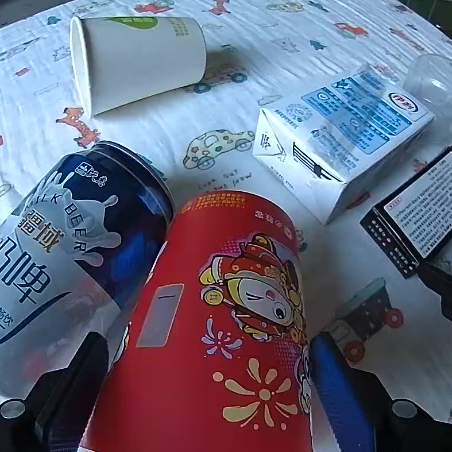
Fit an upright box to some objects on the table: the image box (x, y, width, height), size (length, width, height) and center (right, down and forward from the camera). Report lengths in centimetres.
- white blue milk carton: [253, 66, 180, 157]; [10.3, 6.4, 4.3]; [7.5, -5.2, 20.4] cm

